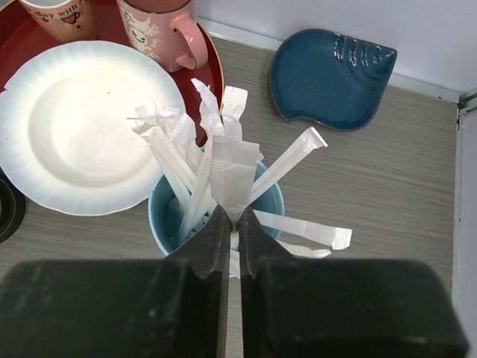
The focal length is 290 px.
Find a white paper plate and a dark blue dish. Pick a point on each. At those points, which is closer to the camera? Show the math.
White paper plate: pixel (73, 156), depth ~ 34.6 cm
Dark blue dish: pixel (330, 76), depth ~ 43.0 cm
Compare the depths: 34.6 < 43.0
Answer: white paper plate
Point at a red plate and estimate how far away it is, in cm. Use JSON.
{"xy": [28, 40], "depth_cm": 37.6}
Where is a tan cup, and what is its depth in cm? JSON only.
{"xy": [67, 20], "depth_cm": 31.9}
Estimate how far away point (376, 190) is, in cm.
42.4
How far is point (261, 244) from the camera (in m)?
0.093
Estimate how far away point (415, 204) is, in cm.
43.1
